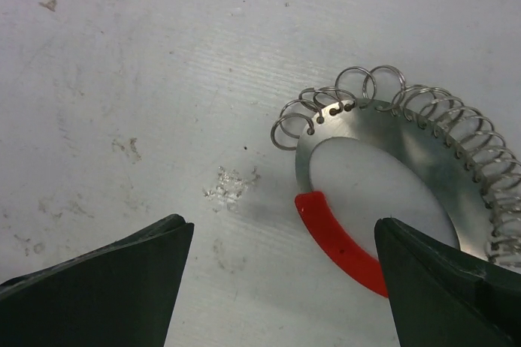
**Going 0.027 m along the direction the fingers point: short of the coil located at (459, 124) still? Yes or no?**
yes

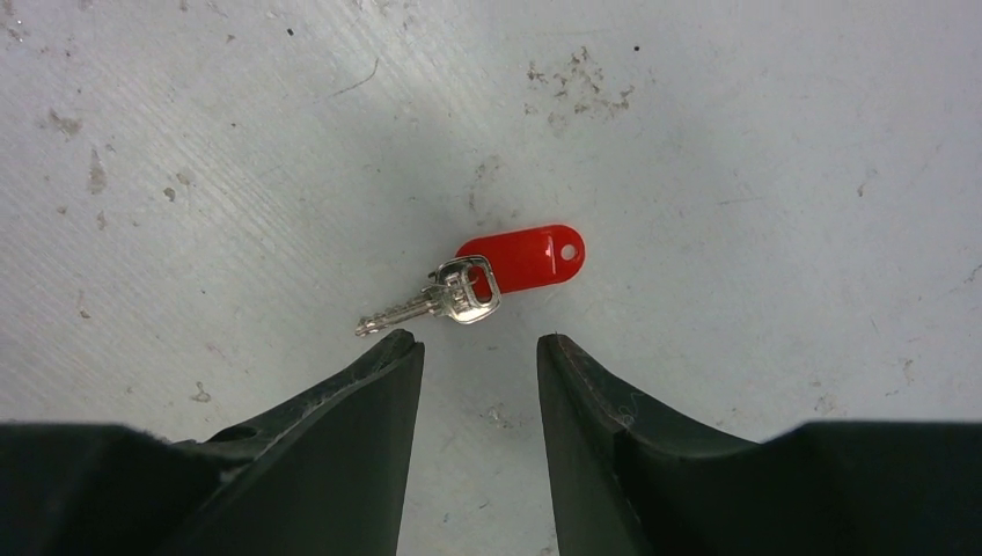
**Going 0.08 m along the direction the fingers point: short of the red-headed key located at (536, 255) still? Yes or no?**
no

